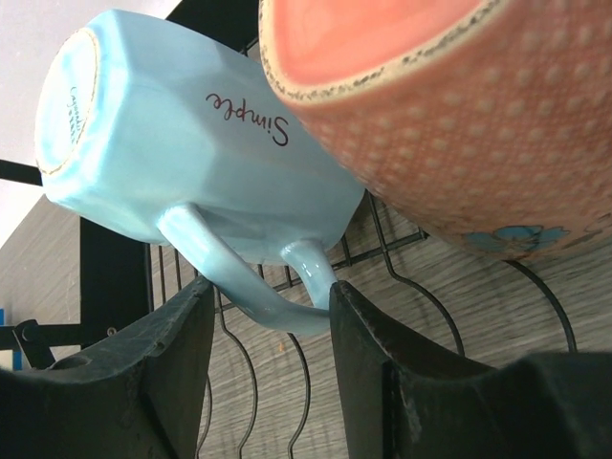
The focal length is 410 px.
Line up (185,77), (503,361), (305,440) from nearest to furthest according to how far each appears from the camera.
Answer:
1. (185,77)
2. (503,361)
3. (305,440)

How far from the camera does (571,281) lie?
0.501 feet

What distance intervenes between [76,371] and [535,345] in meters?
0.15

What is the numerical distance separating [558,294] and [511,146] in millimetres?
105

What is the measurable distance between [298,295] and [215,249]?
0.11 metres

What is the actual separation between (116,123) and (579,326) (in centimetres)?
16.2

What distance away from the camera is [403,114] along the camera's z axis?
6.7 centimetres

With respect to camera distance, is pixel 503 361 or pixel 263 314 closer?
pixel 263 314

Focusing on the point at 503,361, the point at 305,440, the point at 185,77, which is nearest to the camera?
the point at 185,77

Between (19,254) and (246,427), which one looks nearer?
(246,427)

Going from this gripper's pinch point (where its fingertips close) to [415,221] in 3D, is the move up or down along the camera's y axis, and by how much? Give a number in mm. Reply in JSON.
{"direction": "up", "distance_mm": 22}

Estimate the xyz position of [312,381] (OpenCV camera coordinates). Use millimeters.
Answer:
(3, 78, 212)

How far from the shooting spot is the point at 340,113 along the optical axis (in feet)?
0.23

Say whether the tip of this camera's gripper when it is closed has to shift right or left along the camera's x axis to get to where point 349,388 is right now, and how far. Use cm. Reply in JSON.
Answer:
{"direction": "right", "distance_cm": 2.3}

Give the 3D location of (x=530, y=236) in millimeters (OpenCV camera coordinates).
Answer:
(56, 2, 107)

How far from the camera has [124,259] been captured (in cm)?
26.6

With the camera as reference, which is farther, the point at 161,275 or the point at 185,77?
the point at 161,275

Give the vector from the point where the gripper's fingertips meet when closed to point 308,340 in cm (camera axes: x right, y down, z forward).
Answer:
(1.4, 3.8, 6.8)

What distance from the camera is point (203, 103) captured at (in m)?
0.11

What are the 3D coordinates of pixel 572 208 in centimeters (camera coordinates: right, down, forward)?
(6.0, -0.5, 9.6)

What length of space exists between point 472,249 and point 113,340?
0.10 metres

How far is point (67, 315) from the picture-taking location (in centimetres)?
40.8

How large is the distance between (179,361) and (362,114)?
0.06 m

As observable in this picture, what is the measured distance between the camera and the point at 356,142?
0.250ft

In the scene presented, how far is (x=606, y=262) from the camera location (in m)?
0.15

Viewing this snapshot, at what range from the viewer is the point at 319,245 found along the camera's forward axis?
14.8 centimetres

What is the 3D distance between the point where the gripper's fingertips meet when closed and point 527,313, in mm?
97
